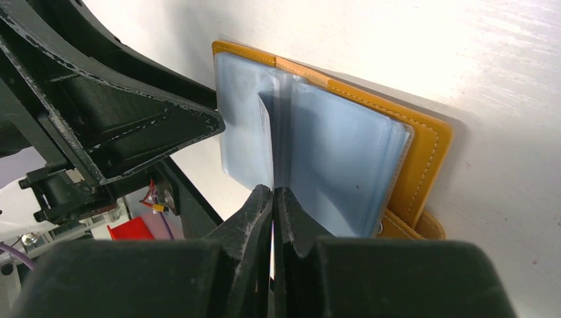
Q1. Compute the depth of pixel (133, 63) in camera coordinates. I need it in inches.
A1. Somewhere near 8 inches.

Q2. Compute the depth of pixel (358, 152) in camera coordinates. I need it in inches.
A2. Somewhere near 5 inches.

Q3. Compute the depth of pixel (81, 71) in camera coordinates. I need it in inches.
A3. Somewhere near 6 inches.

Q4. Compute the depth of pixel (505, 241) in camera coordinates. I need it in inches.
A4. Somewhere near 4 inches.

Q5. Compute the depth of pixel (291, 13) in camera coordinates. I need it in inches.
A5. Somewhere near 6 inches.

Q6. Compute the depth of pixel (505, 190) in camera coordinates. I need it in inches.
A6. Somewhere near 4 inches.

